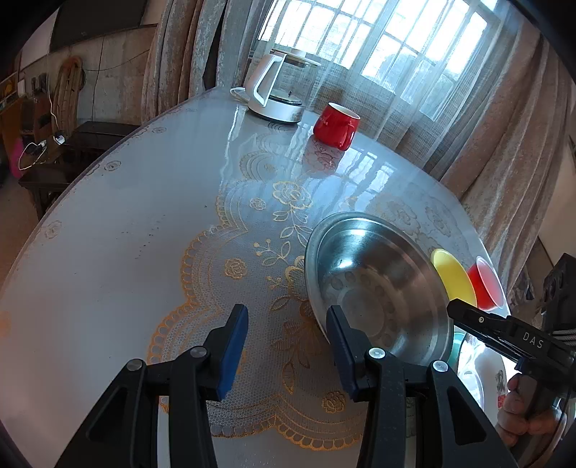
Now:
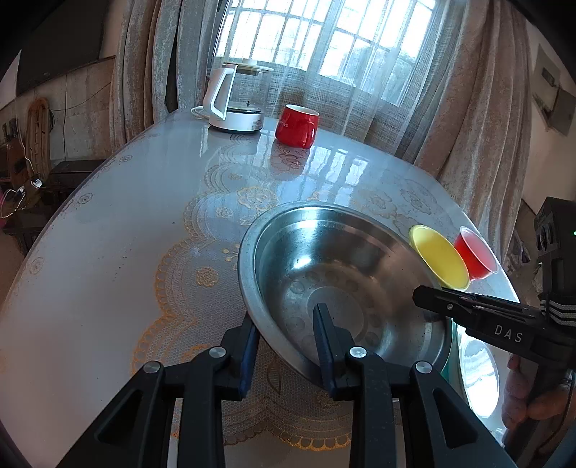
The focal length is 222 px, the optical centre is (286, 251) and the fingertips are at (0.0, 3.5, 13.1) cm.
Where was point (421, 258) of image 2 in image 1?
[441, 285]
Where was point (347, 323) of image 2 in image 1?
[369, 323]
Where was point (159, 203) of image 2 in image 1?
[191, 183]
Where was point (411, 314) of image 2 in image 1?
[423, 326]
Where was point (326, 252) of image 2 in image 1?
[365, 258]
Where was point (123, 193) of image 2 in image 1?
[154, 166]
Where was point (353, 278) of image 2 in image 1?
[382, 285]
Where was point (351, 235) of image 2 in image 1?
[391, 250]
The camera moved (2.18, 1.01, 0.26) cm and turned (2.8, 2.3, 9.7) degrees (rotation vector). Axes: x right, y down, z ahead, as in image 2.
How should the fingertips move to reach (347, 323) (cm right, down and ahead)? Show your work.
Match in image 1: (369, 323)
Lens distortion: too large to triangulate
Depth ≈ 17.9 cm
Right of the camera ≈ 5.3 cm
Down from the camera ≈ 6.2 cm
From the fingertips = (right, down, depth) - fingertips = (5.3, 6.2, 17.9) - (0.0, 3.5, 13.1) = (5.3, 2.7, 4.8) cm
Between the fingers? no
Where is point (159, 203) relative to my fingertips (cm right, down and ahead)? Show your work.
Match in image 1: (191, 183)
Lens distortion: too large to triangulate
Depth ≈ 23.8 cm
Right of the camera ≈ -15.8 cm
Down from the camera ≈ -6.0 cm
From the fingertips = (right, down, depth) - fingertips = (-15.8, -6.0, 23.8) - (0.0, 3.5, 13.1) = (-15.8, -9.5, 10.7) cm
Between the fingers? no
